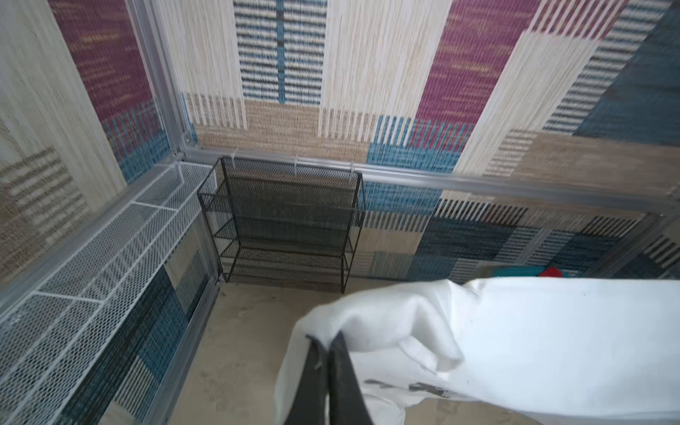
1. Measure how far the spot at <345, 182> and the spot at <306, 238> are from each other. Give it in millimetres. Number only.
223
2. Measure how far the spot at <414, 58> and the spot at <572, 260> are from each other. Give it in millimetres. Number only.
798
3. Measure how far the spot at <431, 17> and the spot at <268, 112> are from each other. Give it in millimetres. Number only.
340
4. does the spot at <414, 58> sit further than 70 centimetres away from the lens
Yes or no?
No
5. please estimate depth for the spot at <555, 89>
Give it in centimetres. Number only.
46.2
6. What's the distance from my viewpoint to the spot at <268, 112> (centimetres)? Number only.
51.0
